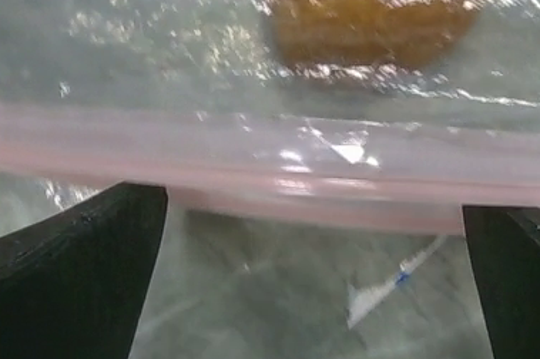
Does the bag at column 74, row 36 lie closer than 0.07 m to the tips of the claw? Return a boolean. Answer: false
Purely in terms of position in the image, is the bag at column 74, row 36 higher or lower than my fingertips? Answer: higher
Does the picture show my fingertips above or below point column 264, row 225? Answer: above
